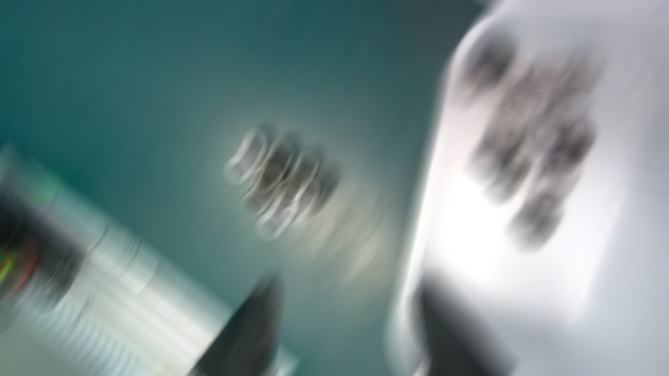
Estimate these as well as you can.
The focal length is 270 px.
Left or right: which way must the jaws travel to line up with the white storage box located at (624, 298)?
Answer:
right
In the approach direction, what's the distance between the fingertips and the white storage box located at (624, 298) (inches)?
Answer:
Approx. 2.8 in.
